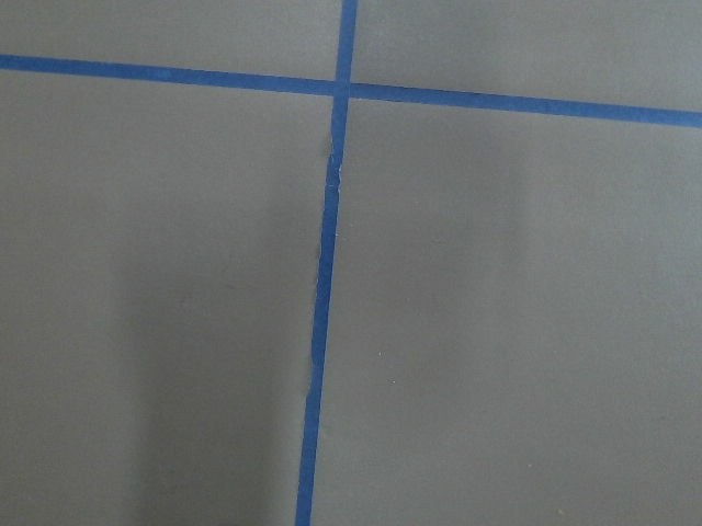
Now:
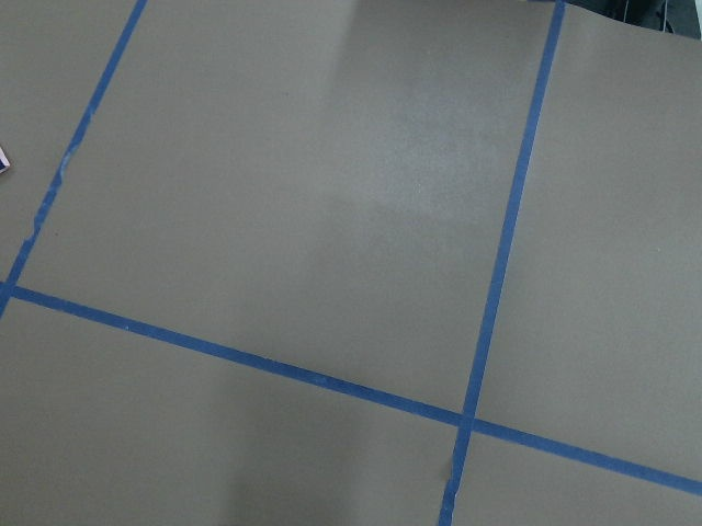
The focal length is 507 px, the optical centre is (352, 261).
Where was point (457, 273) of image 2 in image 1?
out of view
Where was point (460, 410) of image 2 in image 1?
[332, 77]
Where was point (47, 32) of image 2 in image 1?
out of view
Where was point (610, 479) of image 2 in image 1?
[512, 121]
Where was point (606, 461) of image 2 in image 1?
[505, 103]
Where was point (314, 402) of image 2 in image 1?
[161, 101]
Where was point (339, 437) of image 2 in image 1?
[198, 134]
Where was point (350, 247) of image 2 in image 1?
out of view
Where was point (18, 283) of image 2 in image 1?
out of view
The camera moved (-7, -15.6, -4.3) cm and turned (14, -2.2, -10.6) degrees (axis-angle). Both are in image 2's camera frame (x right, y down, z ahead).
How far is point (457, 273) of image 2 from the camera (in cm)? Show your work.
In image 1: out of view, so can't triangulate
Depth by eye ≈ 43.3 cm
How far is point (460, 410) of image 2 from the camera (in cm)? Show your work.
In image 1: (332, 77)
Lens distortion: small
With the camera's turn undone = (332, 77) rotated by (-14, 2.2, 10.6) degrees = (373, 209)
Parallax in y = 209 - 410 = -201 px
Pixels from centre = 209 - 261 = -52 px
Depth = (focal length × move down - pixels from centre × move ahead) / parallax = (507 × (-15.6) - (-52) × (-4.3)) / (-201) = (-7909.2 - 223.6) / (-201) = -8132.8 / (-201) = 40.5 cm
